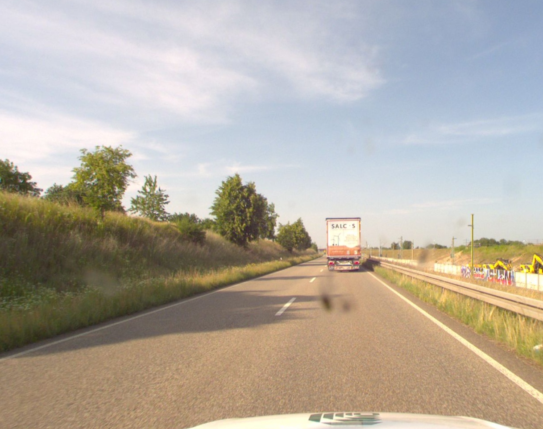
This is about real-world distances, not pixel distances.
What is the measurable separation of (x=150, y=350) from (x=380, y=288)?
11975mm

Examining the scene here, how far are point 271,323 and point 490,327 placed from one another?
4532mm

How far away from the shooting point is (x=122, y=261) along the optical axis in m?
20.5

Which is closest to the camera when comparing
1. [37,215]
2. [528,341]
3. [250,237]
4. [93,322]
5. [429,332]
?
[528,341]

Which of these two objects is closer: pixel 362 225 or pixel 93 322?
pixel 93 322

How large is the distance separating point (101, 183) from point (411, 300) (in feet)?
56.3

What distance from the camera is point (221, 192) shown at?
5128cm

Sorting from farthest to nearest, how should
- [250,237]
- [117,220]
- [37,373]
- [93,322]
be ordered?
[250,237] → [117,220] → [93,322] → [37,373]

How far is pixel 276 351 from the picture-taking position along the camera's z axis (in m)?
6.72

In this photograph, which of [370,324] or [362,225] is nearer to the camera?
[370,324]

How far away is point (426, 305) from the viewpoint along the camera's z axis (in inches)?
451

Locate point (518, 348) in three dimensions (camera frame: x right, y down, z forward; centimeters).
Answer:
(360, 190, 569)

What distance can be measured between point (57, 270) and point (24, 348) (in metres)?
8.84

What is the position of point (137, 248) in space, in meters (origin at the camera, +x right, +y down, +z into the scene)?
(-6.73, 1.81, 23.81)

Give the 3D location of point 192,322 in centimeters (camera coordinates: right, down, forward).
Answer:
(-172, 247, 1017)

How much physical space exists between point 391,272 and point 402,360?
55.4ft

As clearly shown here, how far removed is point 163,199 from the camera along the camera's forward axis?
79.6 m

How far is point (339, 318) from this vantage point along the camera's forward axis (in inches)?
383

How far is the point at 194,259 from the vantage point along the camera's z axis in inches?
1183

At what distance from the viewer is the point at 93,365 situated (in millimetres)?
6518

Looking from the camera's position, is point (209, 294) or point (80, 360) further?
point (209, 294)

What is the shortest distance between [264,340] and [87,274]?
11.6m

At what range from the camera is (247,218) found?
48.2 m
